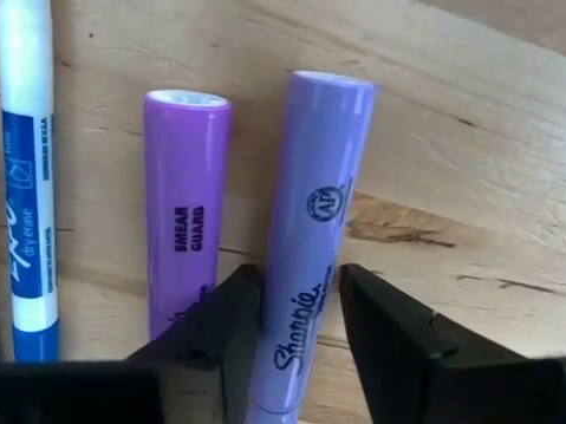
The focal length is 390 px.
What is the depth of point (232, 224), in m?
0.10
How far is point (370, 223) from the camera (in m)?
0.10
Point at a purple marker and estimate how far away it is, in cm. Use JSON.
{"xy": [187, 116], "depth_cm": 7.2}
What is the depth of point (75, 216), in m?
0.09
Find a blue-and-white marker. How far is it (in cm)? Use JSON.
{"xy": [25, 19], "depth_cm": 7.2}
